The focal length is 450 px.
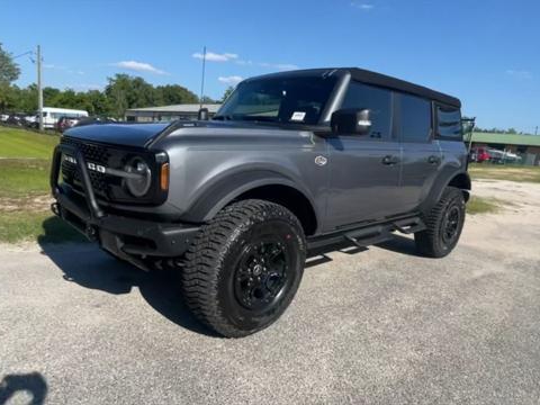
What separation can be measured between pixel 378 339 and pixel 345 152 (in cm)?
155

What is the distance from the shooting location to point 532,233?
847cm

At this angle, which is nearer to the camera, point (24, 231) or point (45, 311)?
point (45, 311)

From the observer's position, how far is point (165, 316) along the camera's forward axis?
351 cm

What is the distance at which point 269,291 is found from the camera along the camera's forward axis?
135 inches

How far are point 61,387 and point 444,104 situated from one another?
513cm

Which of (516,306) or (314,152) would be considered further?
(516,306)

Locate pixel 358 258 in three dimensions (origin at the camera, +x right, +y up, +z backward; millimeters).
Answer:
(1087, -686, -5589)

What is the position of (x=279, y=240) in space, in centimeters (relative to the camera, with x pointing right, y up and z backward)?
(7, -28, -334)

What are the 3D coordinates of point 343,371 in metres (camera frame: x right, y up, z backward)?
(0.48, -1.10, -2.94)

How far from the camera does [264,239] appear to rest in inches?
127

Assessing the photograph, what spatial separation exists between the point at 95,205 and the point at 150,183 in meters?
0.55

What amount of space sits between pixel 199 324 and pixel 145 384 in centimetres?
82

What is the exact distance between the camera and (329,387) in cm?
275

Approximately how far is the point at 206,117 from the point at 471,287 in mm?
3516

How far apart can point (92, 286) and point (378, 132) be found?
120 inches

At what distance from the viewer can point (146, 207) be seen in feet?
9.44

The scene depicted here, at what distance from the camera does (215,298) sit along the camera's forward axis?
296 centimetres

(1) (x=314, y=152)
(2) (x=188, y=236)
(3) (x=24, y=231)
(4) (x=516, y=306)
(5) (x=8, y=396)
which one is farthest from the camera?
(3) (x=24, y=231)

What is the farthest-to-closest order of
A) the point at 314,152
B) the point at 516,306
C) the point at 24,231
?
1. the point at 24,231
2. the point at 516,306
3. the point at 314,152

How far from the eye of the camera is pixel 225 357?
2.99m

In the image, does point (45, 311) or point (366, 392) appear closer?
point (366, 392)

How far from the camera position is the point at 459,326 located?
12.4ft
